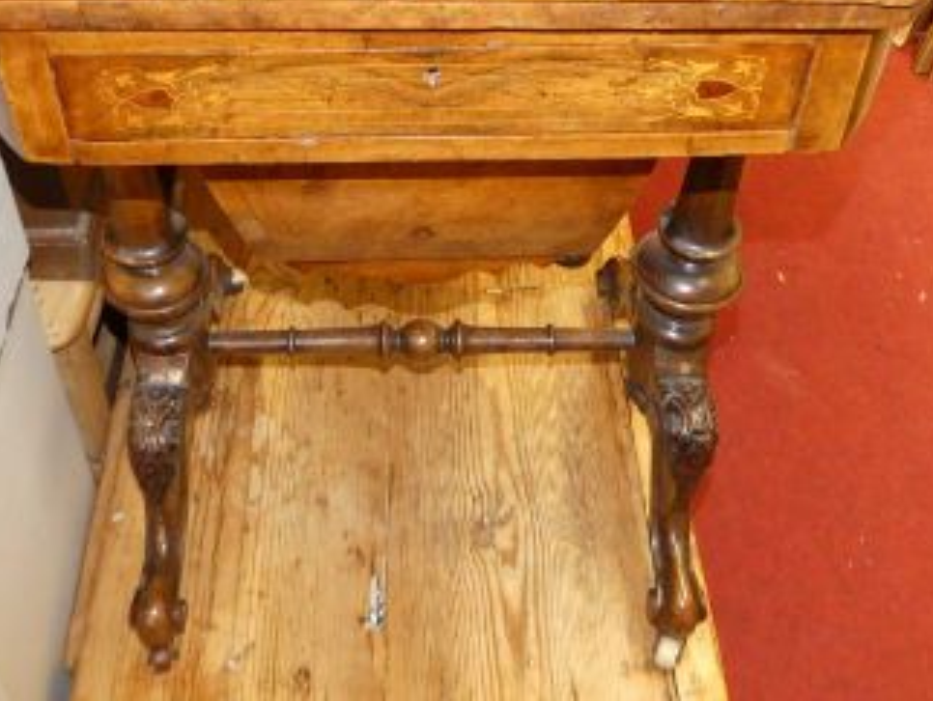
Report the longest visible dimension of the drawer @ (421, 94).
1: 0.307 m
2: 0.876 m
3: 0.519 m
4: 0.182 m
3: 0.519 m
